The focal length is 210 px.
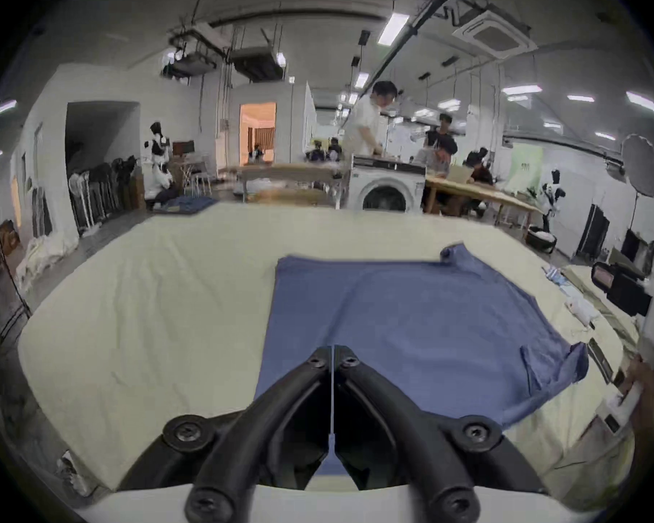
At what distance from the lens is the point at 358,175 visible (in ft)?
4.48

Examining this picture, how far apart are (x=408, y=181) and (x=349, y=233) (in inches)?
39.12

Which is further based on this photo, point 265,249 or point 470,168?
point 470,168

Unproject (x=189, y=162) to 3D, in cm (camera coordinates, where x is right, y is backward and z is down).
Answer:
(-307.6, -360.0, -218.7)

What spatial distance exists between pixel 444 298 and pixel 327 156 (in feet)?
8.76

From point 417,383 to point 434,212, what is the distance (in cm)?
209.2

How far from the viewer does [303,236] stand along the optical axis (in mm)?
646

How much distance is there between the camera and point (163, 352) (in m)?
0.23

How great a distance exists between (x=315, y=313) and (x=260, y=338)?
0.10 m

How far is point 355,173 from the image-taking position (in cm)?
135.8

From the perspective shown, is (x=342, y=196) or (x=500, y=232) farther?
(x=342, y=196)

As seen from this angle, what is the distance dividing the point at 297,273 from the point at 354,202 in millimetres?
1172

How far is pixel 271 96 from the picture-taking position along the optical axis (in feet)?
15.04

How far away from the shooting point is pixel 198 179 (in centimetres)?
351.8

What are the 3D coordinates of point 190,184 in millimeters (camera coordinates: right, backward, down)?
(-2876, -3516, -1598)

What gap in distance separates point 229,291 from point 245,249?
0.19 metres

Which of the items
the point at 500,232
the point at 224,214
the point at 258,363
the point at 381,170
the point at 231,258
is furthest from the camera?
the point at 381,170

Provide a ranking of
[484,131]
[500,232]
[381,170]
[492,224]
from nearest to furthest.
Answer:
[500,232] → [381,170] → [492,224] → [484,131]

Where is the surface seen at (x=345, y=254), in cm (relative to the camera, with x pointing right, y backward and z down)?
(4.9, -55.4, -1.8)

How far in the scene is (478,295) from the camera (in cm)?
41.4

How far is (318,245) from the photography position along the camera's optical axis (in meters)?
0.60

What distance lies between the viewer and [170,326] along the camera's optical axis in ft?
0.91

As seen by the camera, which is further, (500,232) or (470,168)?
(470,168)
